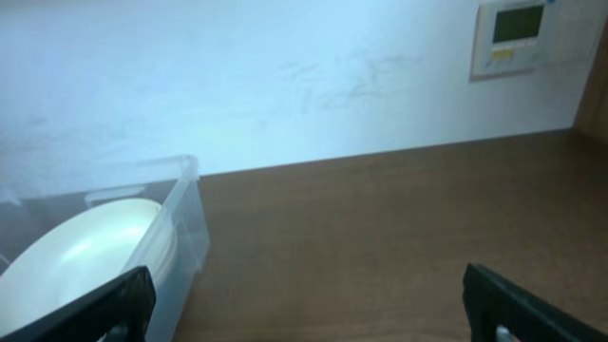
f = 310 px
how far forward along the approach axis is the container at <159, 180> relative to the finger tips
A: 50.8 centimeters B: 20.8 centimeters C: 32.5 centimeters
C
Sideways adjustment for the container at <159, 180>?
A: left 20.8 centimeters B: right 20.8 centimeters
A
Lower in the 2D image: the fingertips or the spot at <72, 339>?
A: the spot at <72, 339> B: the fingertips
A
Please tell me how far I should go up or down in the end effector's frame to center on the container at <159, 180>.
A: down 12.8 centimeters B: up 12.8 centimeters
A
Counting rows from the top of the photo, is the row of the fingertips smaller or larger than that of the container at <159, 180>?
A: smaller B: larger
B
